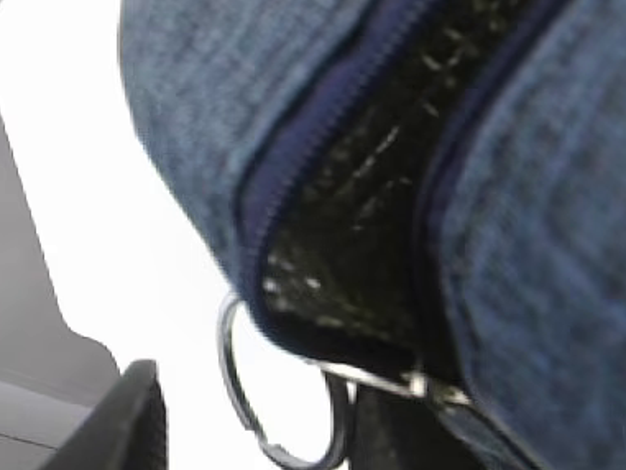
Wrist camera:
I'm trying to figure out if the spot at pixel (5, 357) or the spot at pixel (170, 340) is closer to the camera. Which?

spot at pixel (170, 340)

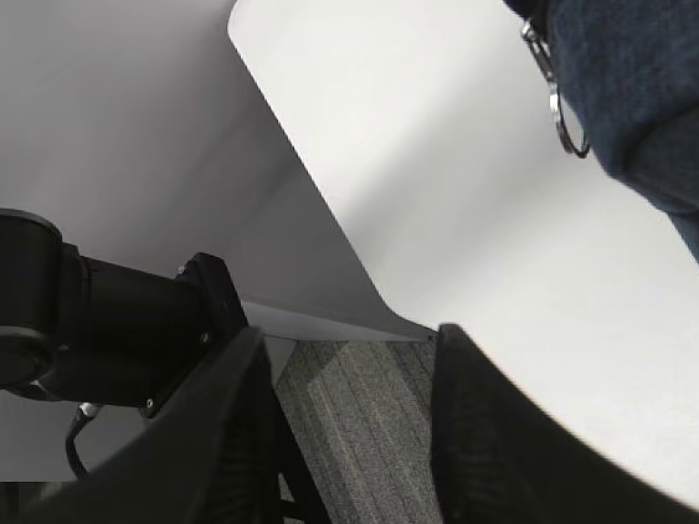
I'm trying to figure out if the spot at pixel (457, 422) or the spot at pixel (392, 415) is closer to the camera. Which?

spot at pixel (457, 422)

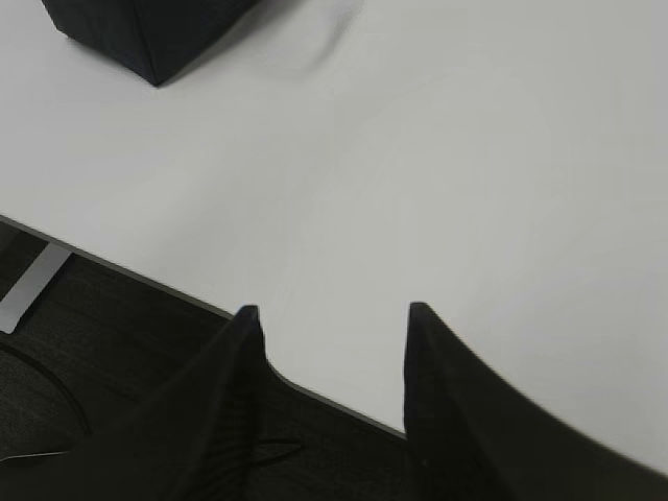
I'm trying to figure out if the spot at pixel (235, 423) or the spot at pixel (541, 148) is closer to the camera. Which?

spot at pixel (235, 423)

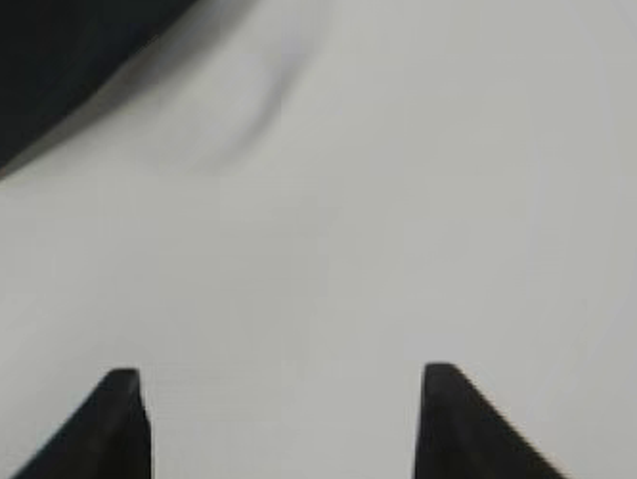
I'm trying to figure out if the spot at pixel (259, 370) or the spot at pixel (352, 96) is closer to the camera. Which?

spot at pixel (259, 370)

